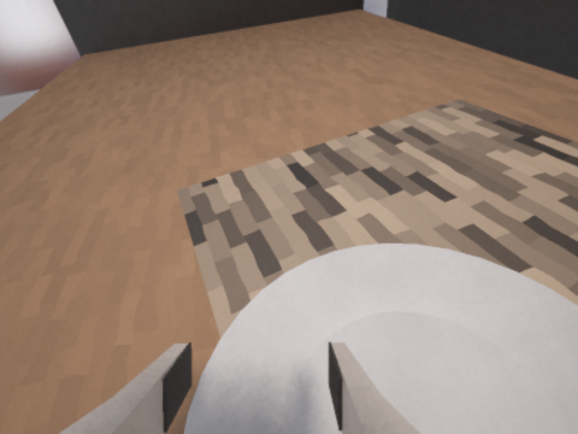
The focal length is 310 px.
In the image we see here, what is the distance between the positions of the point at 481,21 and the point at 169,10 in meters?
0.83

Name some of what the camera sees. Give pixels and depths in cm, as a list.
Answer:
- plate [428,352]: 17.1 cm

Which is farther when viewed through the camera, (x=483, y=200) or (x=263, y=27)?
(x=263, y=27)

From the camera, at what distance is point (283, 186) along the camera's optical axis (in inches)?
12.27

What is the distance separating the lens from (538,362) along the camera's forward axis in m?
0.16

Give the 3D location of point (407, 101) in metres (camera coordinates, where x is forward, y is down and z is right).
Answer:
(0.433, -0.159, 0.164)

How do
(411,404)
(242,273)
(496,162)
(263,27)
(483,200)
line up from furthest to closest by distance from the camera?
(263,27) → (496,162) → (483,200) → (242,273) → (411,404)

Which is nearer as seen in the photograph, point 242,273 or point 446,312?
point 446,312

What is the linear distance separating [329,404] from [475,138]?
0.32 meters

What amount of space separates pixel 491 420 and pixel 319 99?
0.43 meters

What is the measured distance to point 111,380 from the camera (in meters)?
0.18

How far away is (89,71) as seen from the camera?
777 mm

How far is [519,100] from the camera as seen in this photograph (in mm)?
398

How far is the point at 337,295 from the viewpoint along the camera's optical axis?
0.20 metres

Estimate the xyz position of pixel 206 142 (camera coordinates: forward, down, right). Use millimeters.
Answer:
(405, -96, -107)

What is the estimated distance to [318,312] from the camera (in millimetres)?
191

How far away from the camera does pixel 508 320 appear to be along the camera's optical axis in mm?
174

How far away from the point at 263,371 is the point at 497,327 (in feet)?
0.43
